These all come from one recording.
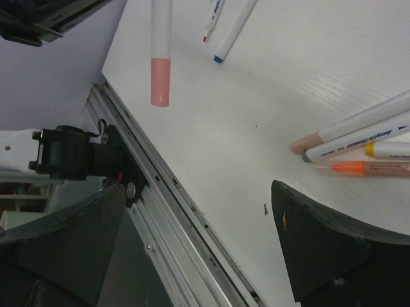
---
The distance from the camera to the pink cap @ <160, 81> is 0.161 metres.
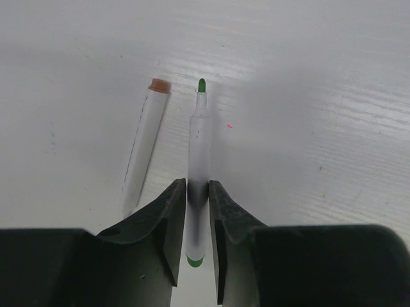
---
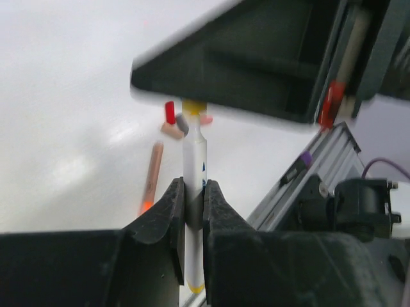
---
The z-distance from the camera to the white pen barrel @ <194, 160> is 0.121 metres.
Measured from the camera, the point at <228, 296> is 0.030 metres away.
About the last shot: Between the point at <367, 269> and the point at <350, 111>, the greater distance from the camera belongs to the point at <350, 111>.
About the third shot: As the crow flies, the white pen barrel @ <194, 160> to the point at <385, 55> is 0.092 metres.
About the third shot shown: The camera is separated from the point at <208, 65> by 0.108 metres.
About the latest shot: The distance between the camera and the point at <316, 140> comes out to 0.566 metres.
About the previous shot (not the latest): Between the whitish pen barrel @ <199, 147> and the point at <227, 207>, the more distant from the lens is the whitish pen barrel @ <199, 147>.
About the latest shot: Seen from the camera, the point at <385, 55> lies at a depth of 0.102 metres.
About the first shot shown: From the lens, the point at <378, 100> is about 0.201 metres away.
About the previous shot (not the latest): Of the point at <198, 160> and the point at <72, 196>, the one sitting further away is the point at <72, 196>.
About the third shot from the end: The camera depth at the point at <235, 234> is 0.289 metres.
